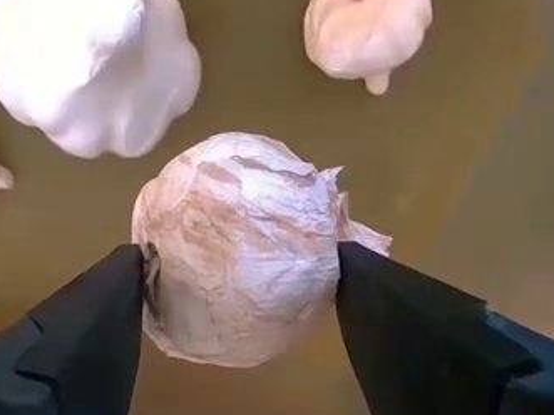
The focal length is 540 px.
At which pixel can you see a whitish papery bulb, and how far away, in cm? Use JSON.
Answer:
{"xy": [241, 245], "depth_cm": 9.8}

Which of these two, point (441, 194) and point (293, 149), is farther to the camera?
point (441, 194)

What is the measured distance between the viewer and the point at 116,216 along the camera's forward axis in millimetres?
199

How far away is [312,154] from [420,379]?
13.6 cm

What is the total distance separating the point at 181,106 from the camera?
0.162 meters

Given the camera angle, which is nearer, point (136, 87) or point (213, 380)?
point (136, 87)

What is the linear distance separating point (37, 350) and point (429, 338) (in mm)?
49

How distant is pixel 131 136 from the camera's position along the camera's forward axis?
0.156 metres

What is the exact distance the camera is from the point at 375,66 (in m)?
0.160

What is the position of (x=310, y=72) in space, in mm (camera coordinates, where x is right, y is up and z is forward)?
(11, 47, 191)

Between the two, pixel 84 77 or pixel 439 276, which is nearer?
pixel 84 77

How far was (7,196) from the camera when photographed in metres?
0.186

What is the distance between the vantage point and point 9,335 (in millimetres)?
63

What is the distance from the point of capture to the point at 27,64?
0.126 meters

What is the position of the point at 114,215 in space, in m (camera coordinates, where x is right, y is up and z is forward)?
(-0.061, -0.003, 0.198)

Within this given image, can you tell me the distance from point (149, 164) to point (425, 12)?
10.2cm

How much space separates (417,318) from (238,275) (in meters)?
0.033

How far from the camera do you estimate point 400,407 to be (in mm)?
82
